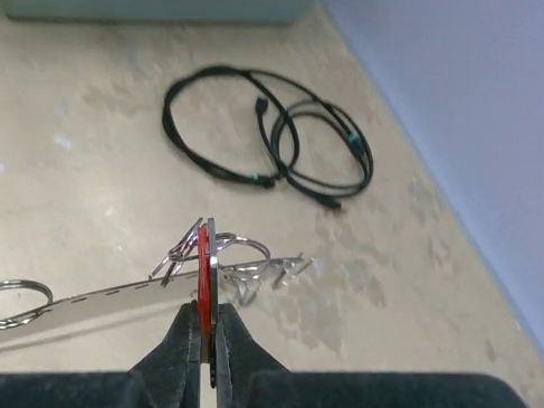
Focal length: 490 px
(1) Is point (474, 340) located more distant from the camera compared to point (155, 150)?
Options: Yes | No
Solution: Yes
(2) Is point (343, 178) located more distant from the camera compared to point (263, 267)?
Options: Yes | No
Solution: Yes
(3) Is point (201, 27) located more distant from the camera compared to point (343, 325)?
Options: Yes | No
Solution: Yes
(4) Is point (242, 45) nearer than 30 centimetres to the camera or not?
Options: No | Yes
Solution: No
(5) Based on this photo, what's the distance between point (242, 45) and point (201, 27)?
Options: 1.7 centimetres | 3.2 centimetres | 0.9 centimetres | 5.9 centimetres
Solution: 5.9 centimetres
